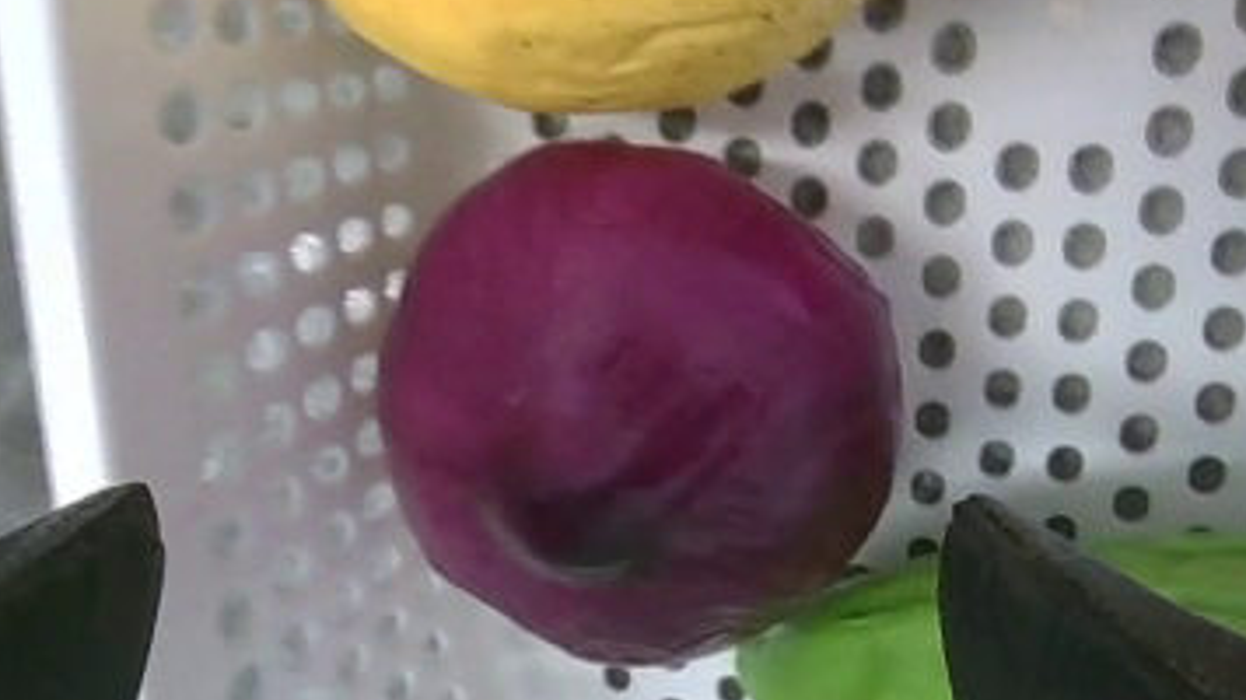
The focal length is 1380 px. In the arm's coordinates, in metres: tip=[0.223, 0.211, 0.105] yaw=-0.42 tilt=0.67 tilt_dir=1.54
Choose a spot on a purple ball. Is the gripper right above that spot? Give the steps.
Purple ball: at (642, 379)
Spot straight below the gripper: (614, 442)
Error right in the image ≈ 0.003 m
Error up in the image ≈ 0.008 m
Image right, in the arm's axes = (cos(yaw), sin(yaw)) = (cos(-0.42), sin(-0.42)) = (0.913, -0.408)
Image up, in the arm's axes = (-sin(yaw), cos(yaw)) = (0.408, 0.913)
Move = error right × image right + error up × image up = 0.003 × (0.913, -0.408) + 0.008 × (0.408, 0.913) = (0.006, 0.006) m
Goal = tip + move = (0.223, 0.211) + (0.006, 0.006) = (0.229, 0.217) m
Distance to move = √(0.006² + 0.006²) = 0.008 m
Lined up (within 0.02 m)? 0.008 < 0.02, so yes
